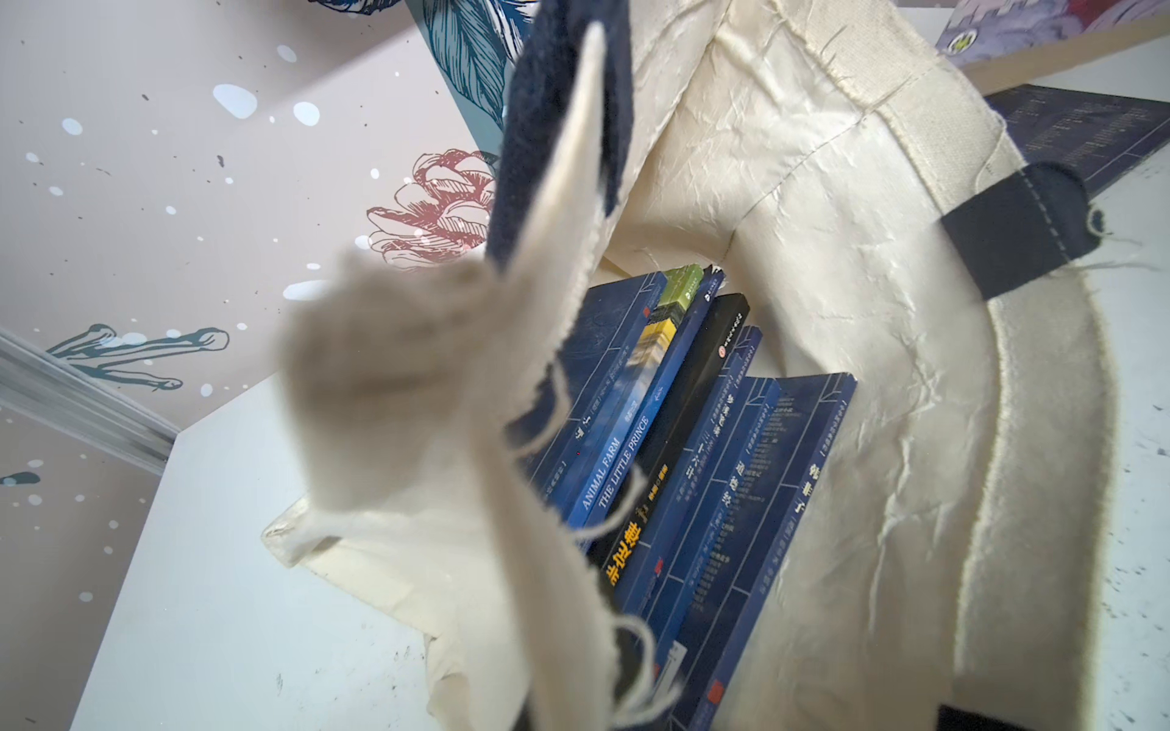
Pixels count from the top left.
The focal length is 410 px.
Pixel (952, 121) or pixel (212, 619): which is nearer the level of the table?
Pixel (212, 619).
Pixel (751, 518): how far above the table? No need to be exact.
2 inches.
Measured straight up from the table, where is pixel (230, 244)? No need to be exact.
5 inches.
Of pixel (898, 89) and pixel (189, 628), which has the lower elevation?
Pixel (189, 628).
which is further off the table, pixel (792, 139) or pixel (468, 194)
Pixel (792, 139).
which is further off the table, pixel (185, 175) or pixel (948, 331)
Pixel (185, 175).
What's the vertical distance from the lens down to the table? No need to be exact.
10 inches.
